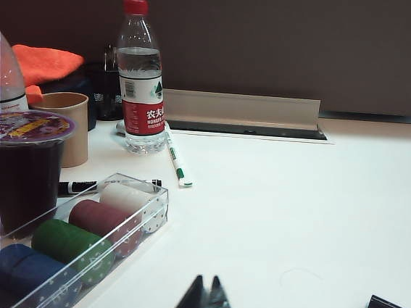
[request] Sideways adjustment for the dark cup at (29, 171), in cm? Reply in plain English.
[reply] It comes to 18.4 centimetres left.
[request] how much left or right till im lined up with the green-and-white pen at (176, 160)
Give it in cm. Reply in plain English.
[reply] 9.0 centimetres left, roughly.
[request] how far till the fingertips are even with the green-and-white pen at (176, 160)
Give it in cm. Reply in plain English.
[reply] That'd be 37.8 centimetres.
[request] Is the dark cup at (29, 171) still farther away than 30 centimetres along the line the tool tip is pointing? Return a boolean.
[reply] false
